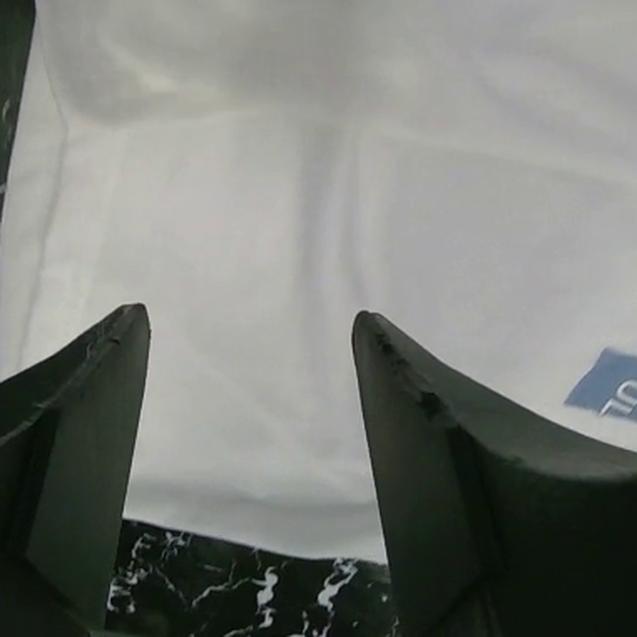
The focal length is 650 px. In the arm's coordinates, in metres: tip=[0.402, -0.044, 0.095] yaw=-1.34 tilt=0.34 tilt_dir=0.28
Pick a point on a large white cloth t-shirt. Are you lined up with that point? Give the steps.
Large white cloth t-shirt: pixel (452, 84)
Going straight down, the gripper lands at: (259, 177)
Gap right in the image ~ 0.058 m
Gap up in the image ~ 0.035 m
Image right, in the arm's axes = (cos(yaw), sin(yaw)) = (cos(-1.34), sin(-1.34)) = (0.229, -0.973)
Image up, in the arm's axes = (-sin(yaw), cos(yaw)) = (0.973, 0.229)
Move = gap right * image right + gap up * image up = 0.058 * (0.229, -0.973) + 0.035 * (0.973, 0.229) = (0.047, -0.048) m
Goal = tip + move = (0.402, -0.044) + (0.047, -0.048) = (0.449, -0.092) m
Length of the move = sqrt(0.047**2 + (-0.048)**2) = 0.067 m
Lined up (within 0.02 m)? 0.067 >= 0.02, so no
